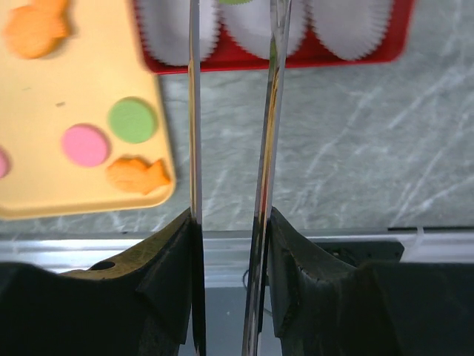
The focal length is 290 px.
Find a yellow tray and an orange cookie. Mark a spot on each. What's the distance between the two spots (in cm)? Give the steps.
Yellow tray: at (60, 90), depth ≈ 27.0 cm
Orange cookie: at (129, 174), depth ≈ 30.1 cm
Gap in the image plane ≈ 9.4 cm
Depth gap = 30.1 - 27.0 = 3.1 cm
Distance = sqrt(gap in the image plane^2 + depth gap^2) = sqrt(9.4^2 + 3.1^2) = 9.9 cm
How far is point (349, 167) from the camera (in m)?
0.338
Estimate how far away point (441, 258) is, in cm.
42.3
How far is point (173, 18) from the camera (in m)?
0.251
